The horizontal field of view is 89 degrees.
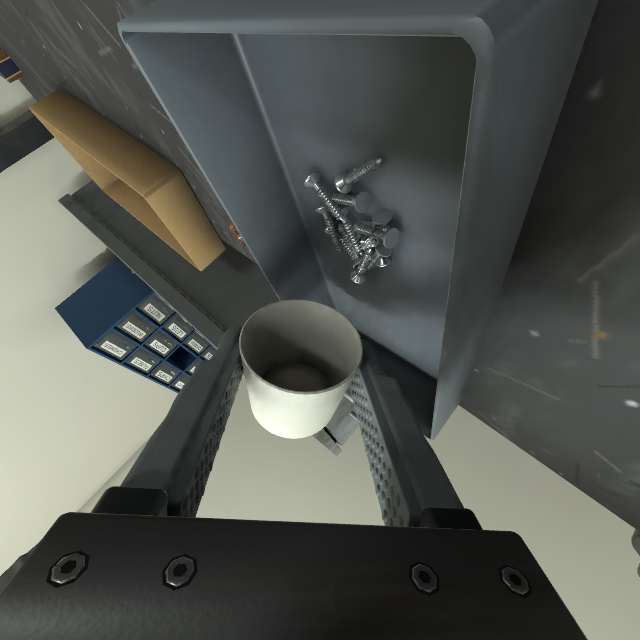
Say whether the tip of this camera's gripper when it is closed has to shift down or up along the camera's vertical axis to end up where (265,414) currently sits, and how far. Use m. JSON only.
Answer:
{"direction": "down", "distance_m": 0.027}

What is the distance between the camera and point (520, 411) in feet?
0.537

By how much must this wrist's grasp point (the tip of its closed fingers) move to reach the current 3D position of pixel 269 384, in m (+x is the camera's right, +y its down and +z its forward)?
(-0.008, 0.009, -0.048)

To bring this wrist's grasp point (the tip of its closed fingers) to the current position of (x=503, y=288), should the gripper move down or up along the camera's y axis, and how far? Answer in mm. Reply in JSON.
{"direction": "up", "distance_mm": 25}

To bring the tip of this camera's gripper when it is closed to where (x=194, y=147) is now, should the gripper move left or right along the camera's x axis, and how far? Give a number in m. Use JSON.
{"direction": "left", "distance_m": 0.032}

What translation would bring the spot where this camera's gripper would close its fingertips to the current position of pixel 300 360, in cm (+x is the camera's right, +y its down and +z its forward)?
(0.0, 0.8, 1.3)

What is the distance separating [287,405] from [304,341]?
0.050m

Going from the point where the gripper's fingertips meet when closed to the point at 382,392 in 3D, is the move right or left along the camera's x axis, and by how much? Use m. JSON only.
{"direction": "right", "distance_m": 0.034}

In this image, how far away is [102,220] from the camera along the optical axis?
1.600ft

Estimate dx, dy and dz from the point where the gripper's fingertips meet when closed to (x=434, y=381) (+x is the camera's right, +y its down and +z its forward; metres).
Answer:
(0.082, 0.024, 0.035)

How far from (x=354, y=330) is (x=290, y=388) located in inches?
1.97

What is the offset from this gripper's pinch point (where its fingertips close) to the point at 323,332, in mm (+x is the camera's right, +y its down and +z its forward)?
(13, -8, -4)

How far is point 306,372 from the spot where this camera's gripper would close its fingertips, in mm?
18

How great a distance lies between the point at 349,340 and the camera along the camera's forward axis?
151 mm

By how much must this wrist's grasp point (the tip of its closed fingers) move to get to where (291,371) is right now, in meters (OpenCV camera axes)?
(-0.005, 0.014, 0.010)

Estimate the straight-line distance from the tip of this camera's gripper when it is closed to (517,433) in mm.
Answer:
135

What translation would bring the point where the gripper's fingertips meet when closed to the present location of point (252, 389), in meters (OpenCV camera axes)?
(-0.017, 0.014, -0.033)

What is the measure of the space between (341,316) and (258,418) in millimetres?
62

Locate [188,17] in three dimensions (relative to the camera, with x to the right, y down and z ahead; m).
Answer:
(-0.026, -0.060, 0.065)

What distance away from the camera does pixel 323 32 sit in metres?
0.046
